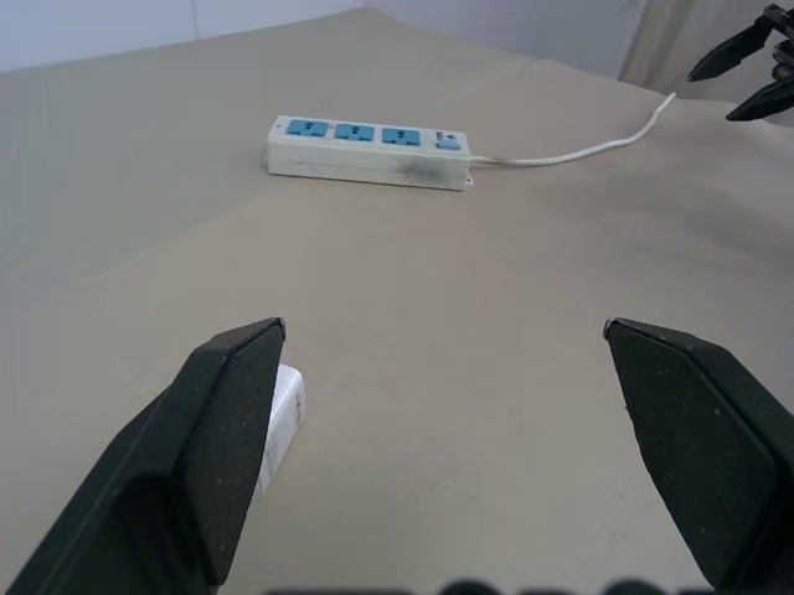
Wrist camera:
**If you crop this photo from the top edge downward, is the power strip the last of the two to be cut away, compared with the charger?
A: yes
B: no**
B

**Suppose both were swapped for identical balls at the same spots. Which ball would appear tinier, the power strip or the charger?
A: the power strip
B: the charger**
A

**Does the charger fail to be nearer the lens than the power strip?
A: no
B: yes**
A

